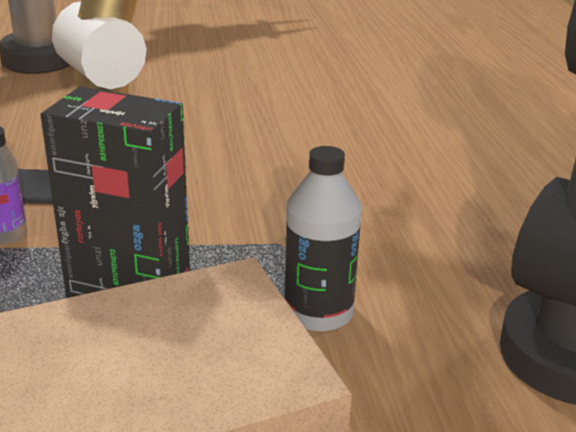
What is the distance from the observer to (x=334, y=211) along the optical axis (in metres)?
0.699

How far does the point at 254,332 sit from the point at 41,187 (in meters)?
0.404

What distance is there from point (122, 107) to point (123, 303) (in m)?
0.164

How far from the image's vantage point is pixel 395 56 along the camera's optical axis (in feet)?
4.504

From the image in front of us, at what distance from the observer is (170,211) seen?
728 mm

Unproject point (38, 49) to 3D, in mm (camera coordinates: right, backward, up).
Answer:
(-377, -1264, 252)

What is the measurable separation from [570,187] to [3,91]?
2.806 ft

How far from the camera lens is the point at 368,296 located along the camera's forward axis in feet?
2.644

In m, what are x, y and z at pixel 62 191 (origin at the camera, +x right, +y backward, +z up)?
(-0.194, -0.720, 0.021)

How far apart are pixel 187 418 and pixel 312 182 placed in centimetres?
22.6

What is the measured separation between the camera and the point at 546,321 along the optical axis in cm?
70.1

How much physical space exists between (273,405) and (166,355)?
97mm

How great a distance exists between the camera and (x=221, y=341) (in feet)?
2.158

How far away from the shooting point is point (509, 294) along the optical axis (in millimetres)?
814

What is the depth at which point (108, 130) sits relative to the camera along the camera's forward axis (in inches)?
26.48

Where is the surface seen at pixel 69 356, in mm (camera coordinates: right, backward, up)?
(-166, -638, -107)

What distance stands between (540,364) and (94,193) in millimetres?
396

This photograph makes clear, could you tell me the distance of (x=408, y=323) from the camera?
772mm
